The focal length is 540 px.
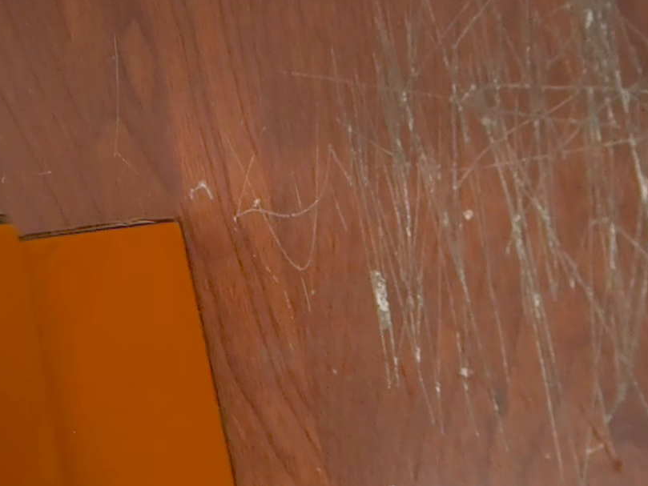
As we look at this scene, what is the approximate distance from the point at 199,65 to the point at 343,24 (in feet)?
0.159

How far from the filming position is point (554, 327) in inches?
6.31

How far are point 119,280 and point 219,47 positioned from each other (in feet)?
0.267

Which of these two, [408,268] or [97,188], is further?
[97,188]

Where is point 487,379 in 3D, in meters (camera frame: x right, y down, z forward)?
(0.042, 0.036, 0.165)

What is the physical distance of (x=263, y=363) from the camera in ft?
0.592

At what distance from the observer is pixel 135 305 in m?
0.151

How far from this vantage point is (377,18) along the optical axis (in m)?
0.166

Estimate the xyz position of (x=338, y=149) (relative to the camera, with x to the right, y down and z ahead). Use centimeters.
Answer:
(0.2, -2.6, 17.1)

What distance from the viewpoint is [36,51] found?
0.659 ft

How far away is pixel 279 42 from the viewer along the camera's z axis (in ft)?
0.569

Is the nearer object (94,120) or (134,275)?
(134,275)

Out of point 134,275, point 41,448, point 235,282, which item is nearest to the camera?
point 41,448

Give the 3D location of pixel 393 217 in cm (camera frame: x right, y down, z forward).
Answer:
(1.8, -0.7, 16.8)

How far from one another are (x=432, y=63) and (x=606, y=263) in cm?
6.5

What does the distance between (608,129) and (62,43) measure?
0.592ft

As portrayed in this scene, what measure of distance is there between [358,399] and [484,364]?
37mm

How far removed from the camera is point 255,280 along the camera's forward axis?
0.590ft

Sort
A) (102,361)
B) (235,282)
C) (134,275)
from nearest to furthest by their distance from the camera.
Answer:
1. (102,361)
2. (134,275)
3. (235,282)

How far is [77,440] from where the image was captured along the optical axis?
0.379ft

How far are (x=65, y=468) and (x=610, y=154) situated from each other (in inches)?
5.84

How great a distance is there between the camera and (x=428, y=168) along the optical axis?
165 mm

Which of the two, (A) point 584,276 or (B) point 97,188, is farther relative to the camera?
(B) point 97,188
